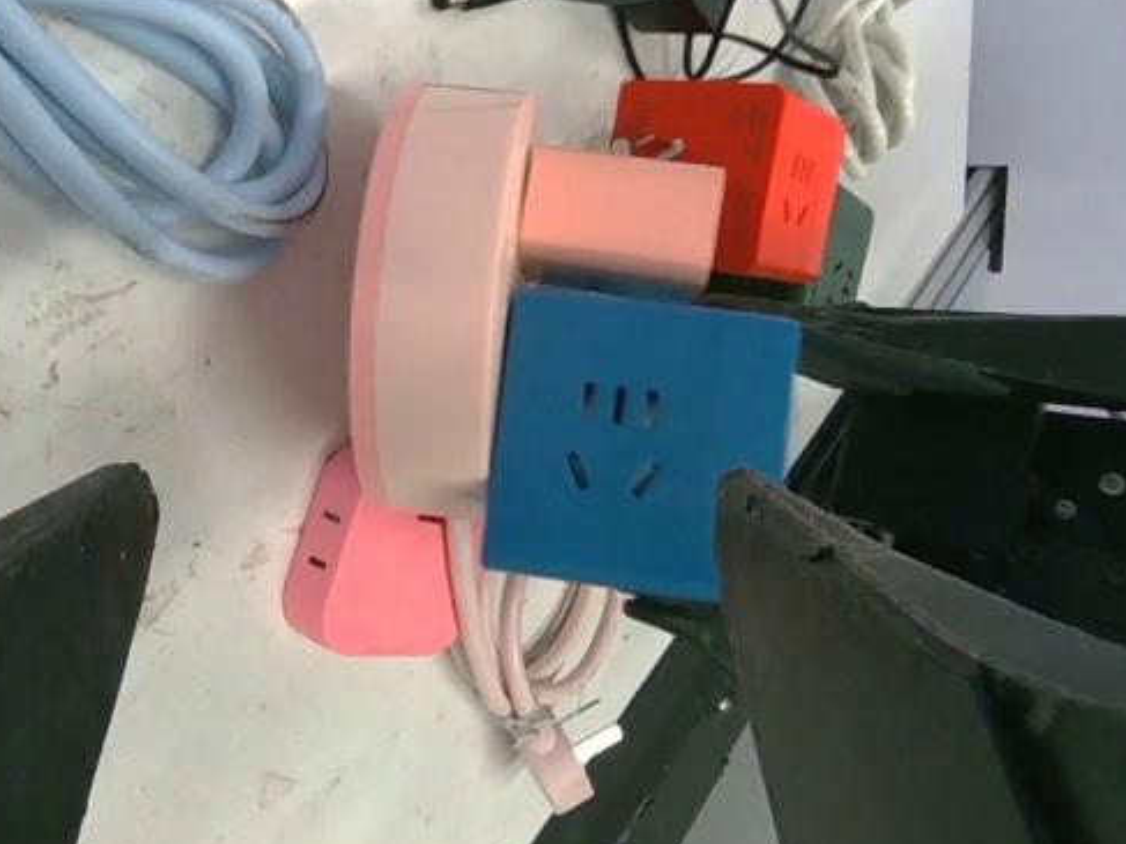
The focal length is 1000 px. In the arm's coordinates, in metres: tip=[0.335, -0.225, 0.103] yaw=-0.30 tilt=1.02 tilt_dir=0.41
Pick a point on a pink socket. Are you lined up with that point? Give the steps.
Pink socket: pixel (426, 315)
Where the gripper would land if it went straight down: (84, 363)
Gap right in the picture ≈ 0.037 m
Gap up in the picture ≈ 0.013 m
Picture right, in the arm's axes = (cos(yaw), sin(yaw)) = (cos(-0.30), sin(-0.30)) = (0.955, -0.296)
Picture up, in the arm's axes = (-sin(yaw), cos(yaw)) = (0.296, 0.955)
Move = gap right × picture right + gap up × picture up = 0.037 × (0.955, -0.296) + 0.013 × (0.296, 0.955) = (0.039, 0.001) m
Target = tip + move = (0.335, -0.225) + (0.039, 0.001) = (0.374, -0.224) m
Length of the move = √(0.039² + 0.001²) = 0.039 m
Lined up (within 0.02 m)? 0.039 ≥ 0.02, so no
